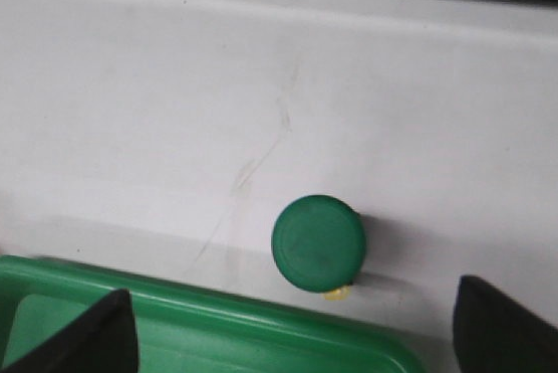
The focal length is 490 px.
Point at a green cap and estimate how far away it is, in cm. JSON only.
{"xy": [320, 242], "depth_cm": 19.8}
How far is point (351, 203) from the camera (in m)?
0.27
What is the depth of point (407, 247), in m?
0.27
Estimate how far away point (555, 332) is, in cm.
8.7
